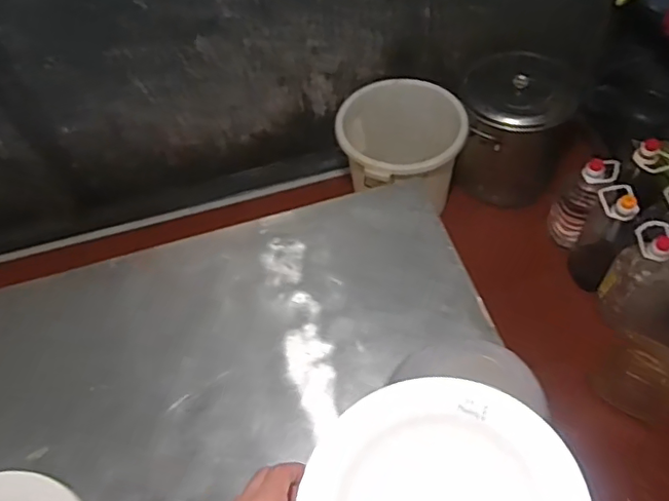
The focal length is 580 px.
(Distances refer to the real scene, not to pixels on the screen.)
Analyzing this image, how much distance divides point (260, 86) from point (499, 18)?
0.793 meters

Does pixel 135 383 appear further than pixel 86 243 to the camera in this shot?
No

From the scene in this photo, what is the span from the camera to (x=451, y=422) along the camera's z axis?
58.0cm

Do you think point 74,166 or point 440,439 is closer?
point 440,439

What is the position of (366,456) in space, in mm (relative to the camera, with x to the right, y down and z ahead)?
(33, 208, 570)

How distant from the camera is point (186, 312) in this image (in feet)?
3.009

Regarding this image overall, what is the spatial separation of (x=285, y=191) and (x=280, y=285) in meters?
1.335

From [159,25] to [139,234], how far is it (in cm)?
74.0

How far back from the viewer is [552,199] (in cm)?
200.1

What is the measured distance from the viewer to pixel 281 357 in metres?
0.845

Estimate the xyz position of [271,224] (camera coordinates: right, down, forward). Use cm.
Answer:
(-10.4, -4.1, 102.0)

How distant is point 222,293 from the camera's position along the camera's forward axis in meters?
0.927

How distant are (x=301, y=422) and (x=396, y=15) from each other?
4.742 ft

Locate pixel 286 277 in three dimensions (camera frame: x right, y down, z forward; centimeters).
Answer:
(-7.4, 4.6, 93.2)

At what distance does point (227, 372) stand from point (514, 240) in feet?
4.413

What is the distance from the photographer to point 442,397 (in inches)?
23.30

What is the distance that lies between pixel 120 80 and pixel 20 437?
4.013 ft

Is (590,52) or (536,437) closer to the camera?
(536,437)

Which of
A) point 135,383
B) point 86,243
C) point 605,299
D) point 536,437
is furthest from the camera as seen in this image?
point 86,243

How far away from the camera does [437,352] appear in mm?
777

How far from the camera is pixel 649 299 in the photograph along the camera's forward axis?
4.792ft

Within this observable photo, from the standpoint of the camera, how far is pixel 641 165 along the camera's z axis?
1708 mm

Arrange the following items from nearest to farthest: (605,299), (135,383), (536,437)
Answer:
1. (536,437)
2. (135,383)
3. (605,299)
